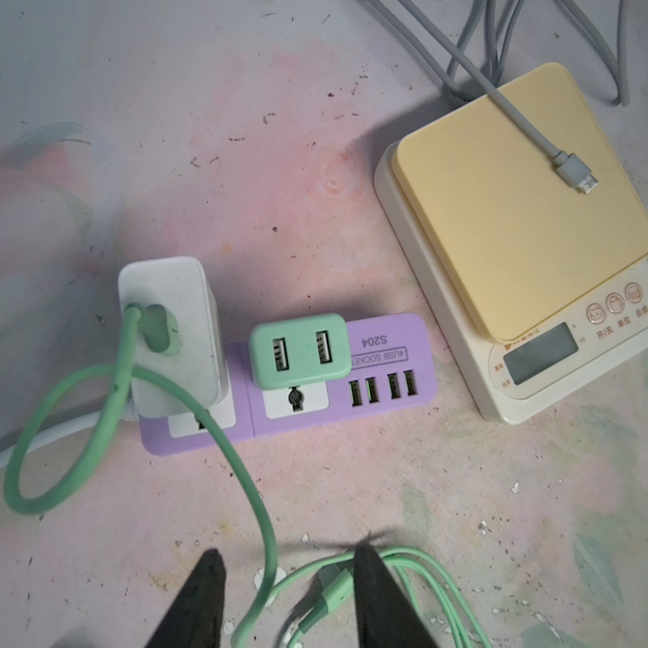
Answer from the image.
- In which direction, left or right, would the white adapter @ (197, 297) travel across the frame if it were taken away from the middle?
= left
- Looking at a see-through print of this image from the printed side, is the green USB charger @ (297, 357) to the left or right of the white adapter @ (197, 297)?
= right
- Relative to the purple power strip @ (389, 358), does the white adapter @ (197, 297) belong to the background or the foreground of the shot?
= the foreground
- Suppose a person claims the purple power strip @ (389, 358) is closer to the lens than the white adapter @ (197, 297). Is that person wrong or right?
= wrong
